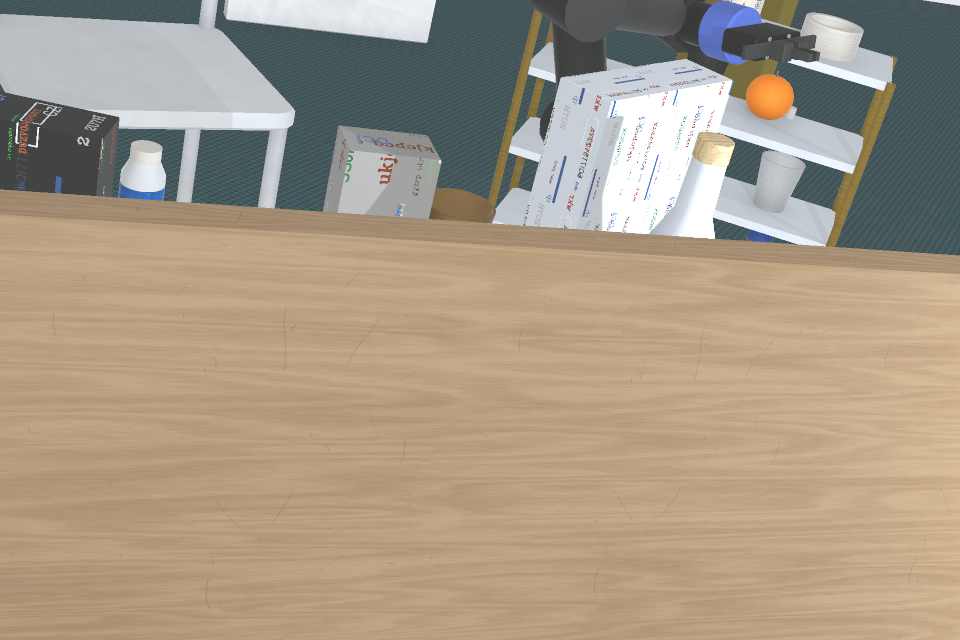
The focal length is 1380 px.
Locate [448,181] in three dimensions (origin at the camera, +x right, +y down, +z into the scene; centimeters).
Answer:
(-7.6, -33.5, 332.9)

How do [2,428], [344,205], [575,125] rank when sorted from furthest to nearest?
[344,205]
[575,125]
[2,428]

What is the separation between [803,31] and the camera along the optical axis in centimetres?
221.3

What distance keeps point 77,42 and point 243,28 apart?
175.1 centimetres

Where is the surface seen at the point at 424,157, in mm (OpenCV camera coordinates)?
(-52, -151, 1278)

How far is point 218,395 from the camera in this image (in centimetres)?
54.5

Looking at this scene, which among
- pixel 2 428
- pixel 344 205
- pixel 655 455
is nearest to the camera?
pixel 2 428

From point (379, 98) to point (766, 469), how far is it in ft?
10.411

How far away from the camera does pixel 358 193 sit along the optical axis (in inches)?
50.27

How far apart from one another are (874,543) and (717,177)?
437 millimetres

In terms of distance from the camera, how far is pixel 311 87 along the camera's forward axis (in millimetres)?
3692

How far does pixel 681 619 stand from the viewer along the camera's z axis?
697 millimetres

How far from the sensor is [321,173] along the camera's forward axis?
10.509ft

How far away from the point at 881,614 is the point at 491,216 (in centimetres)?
68.2

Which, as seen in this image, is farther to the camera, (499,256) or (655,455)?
(655,455)

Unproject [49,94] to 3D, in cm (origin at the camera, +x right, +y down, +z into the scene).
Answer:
(-64.9, -34.0, 207.2)

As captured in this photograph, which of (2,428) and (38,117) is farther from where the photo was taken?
(38,117)

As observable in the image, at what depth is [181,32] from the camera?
2.448m

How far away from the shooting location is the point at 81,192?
1216mm

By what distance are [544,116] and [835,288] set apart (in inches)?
34.18

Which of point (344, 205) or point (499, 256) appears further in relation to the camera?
point (344, 205)

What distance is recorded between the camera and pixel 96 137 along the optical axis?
3.926ft

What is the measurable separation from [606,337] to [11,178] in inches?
31.09
